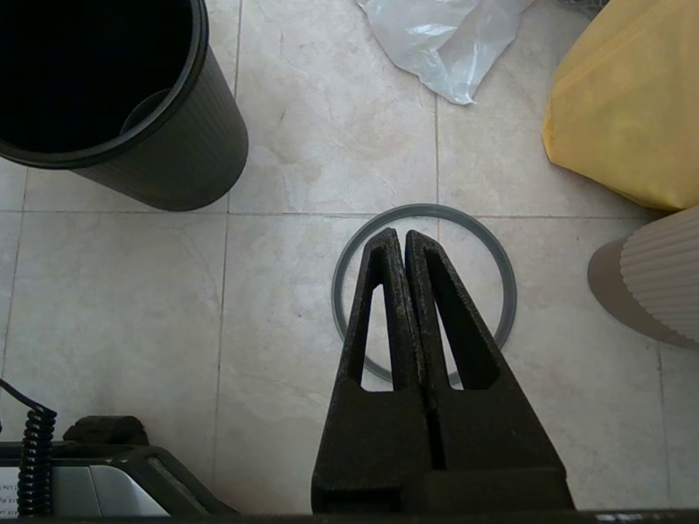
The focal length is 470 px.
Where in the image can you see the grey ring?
[509,292]

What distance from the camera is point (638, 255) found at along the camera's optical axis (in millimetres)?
539

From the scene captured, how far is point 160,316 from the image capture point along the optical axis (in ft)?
2.200

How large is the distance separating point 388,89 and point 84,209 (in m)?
0.483

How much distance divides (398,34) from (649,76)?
1.056 feet

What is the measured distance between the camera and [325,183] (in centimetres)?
68.9

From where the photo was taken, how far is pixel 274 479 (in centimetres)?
63.2

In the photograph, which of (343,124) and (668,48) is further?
(343,124)

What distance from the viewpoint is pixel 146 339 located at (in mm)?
666

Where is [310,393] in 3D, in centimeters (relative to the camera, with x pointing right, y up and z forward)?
(-5.4, -18.1, 64.7)

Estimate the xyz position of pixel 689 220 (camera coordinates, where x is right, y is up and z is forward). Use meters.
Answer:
(0.352, 0.043, 0.467)

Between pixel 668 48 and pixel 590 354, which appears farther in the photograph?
pixel 590 354

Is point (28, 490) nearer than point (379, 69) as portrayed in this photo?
Yes

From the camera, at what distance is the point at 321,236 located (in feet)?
2.228

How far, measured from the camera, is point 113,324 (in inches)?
26.43

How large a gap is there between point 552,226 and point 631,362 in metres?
0.218

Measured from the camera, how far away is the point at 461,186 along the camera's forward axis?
2.226 ft

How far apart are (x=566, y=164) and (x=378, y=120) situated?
27.5 centimetres
